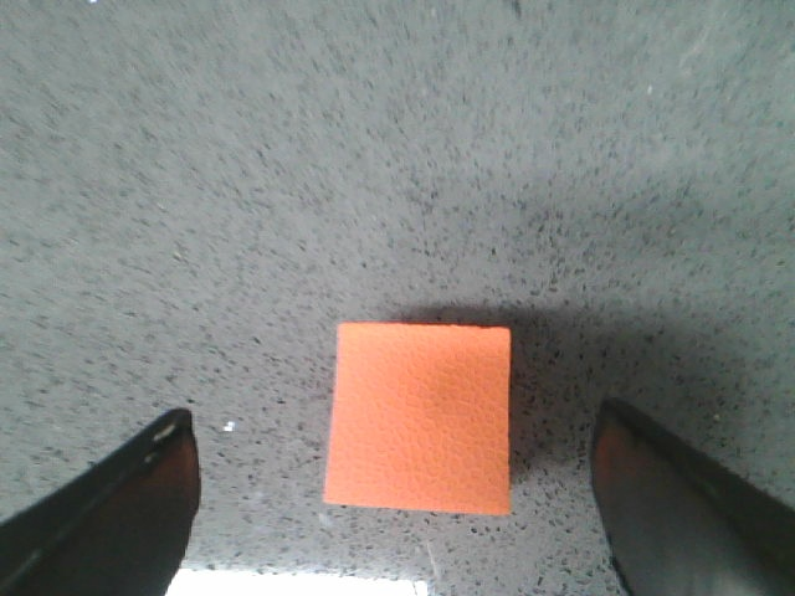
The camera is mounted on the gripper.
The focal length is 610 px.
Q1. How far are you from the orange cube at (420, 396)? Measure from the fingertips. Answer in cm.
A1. Distance from the claw tips to the orange cube at (420, 396) is estimated at 8.6 centimetres.

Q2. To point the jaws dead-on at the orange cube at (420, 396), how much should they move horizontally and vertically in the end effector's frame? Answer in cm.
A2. To center the orange cube at (420, 396) on the tool axis, the gripper moves 0.5 centimetres to the right and 3.5 centimetres down.

